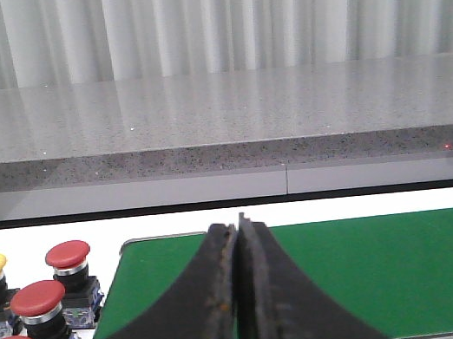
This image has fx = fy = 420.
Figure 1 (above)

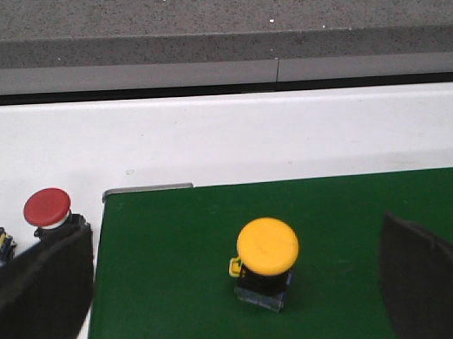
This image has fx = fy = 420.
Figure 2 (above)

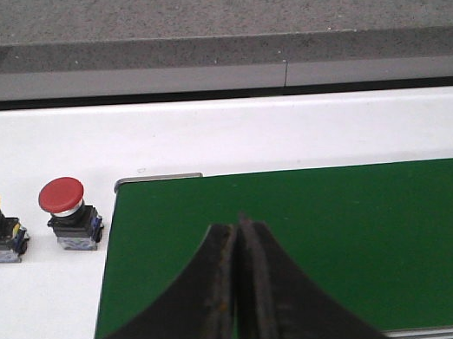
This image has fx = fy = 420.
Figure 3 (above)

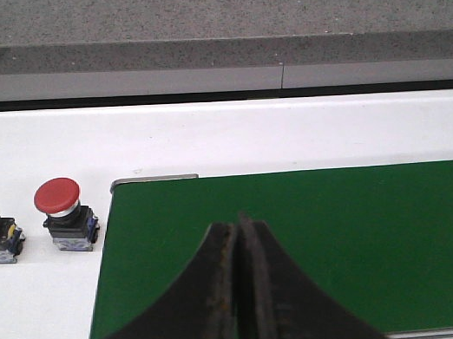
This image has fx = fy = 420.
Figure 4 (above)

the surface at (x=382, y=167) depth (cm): 38.8
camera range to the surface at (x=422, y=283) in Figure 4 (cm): 31.4
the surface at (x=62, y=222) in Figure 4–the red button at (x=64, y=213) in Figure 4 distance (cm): 1.6
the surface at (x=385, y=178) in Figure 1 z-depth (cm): 60.0
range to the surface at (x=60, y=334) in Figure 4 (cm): 37.0
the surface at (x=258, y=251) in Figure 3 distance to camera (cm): 9.0
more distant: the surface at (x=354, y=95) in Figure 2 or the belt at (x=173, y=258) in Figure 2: surface at (x=354, y=95) in Figure 2
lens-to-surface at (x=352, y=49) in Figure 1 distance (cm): 106.5
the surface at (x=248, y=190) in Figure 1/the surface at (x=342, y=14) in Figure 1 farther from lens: surface at (x=342, y=14) in Figure 1
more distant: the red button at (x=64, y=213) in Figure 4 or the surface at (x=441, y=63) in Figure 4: surface at (x=441, y=63) in Figure 4
